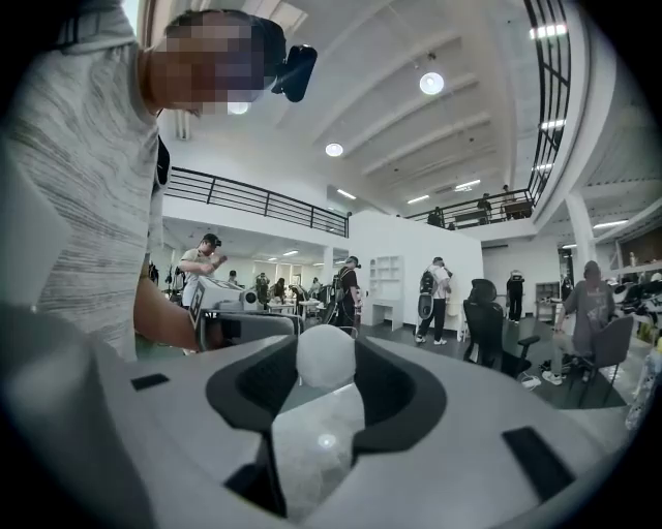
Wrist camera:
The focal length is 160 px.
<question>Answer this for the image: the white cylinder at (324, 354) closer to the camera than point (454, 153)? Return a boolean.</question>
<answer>true</answer>
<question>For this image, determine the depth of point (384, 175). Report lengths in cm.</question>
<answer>572.8 cm</answer>
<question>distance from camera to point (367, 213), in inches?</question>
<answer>199.5 in</answer>
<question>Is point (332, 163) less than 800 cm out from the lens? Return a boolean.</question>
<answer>true</answer>
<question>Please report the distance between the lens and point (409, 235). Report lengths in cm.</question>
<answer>382.5 cm</answer>
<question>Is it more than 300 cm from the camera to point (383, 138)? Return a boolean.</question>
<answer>true</answer>
